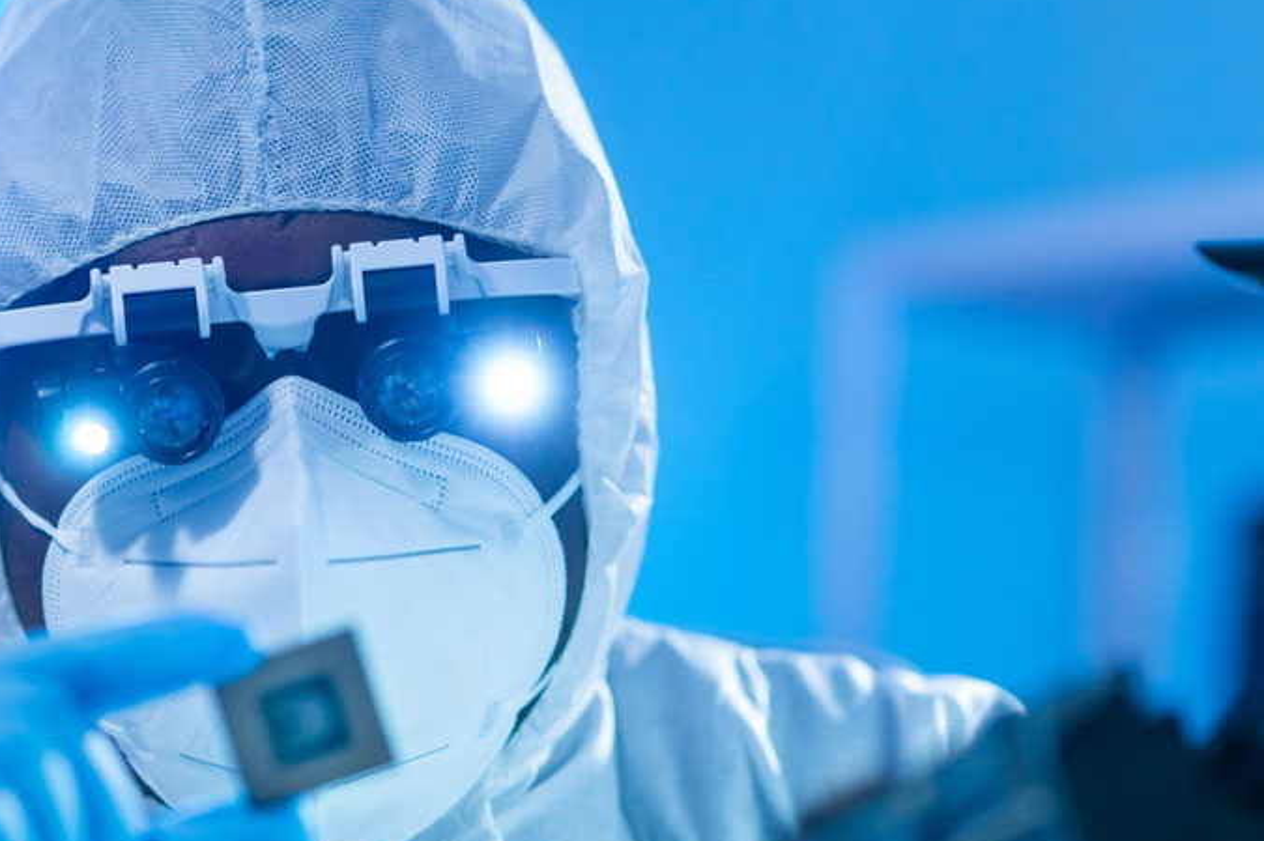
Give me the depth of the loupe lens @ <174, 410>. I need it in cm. 47.9 centimeters
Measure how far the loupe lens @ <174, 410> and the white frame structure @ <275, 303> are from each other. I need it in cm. 3.8 centimeters
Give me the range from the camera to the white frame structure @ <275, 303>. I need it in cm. 49.0 centimeters
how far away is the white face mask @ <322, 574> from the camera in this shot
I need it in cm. 47.3 centimeters
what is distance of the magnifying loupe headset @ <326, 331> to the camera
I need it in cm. 50.5 centimeters
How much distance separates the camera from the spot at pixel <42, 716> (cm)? 39.2 centimeters
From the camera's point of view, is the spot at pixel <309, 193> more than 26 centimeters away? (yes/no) yes
